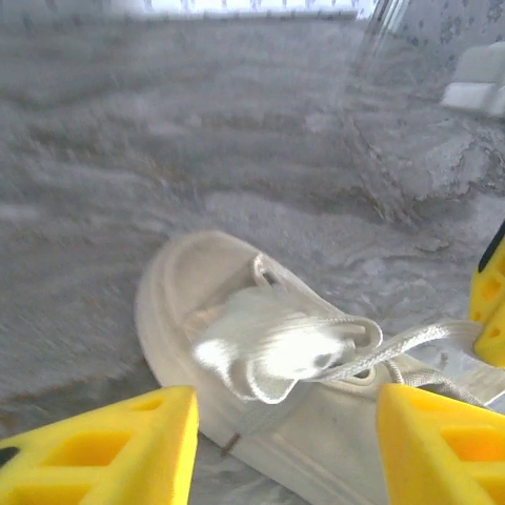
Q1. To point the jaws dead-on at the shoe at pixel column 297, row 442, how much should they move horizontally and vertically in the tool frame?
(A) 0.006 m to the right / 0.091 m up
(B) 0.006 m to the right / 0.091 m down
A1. (B)

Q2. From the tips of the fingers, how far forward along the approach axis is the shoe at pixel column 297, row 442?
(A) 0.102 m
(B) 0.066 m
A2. (B)

